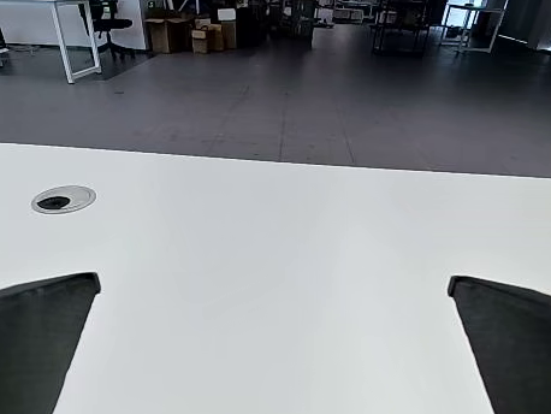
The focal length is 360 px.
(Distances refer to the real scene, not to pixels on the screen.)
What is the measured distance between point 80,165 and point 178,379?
338mm

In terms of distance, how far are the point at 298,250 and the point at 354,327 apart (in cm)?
9.6

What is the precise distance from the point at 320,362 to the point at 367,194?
0.802 feet

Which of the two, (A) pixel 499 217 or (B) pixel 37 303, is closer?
(B) pixel 37 303

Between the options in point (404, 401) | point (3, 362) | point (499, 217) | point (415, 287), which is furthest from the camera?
point (499, 217)

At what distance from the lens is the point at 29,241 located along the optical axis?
1.066 ft

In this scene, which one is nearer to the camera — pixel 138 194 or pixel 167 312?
pixel 167 312

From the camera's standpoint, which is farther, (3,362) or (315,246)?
(315,246)

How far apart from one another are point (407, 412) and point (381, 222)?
8.29 inches

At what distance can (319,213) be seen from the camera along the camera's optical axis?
38.7 cm

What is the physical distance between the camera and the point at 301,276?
0.989ft

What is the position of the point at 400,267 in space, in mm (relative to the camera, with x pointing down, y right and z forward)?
(54, 110, 317)

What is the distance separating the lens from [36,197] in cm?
38.7

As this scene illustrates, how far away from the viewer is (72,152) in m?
0.488

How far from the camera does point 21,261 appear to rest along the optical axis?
0.303m

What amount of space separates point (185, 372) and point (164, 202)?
0.696 feet

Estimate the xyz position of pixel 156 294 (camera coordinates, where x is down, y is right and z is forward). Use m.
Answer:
(0.067, -0.091, 0.274)

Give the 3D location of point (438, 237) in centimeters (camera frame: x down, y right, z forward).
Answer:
(3.1, 16.1, 36.0)

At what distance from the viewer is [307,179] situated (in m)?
0.450

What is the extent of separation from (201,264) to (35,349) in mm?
237

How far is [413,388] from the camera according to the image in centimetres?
21.2

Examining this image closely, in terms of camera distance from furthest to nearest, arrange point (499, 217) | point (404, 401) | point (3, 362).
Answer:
point (499, 217), point (404, 401), point (3, 362)

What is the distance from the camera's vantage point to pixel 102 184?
1.376ft
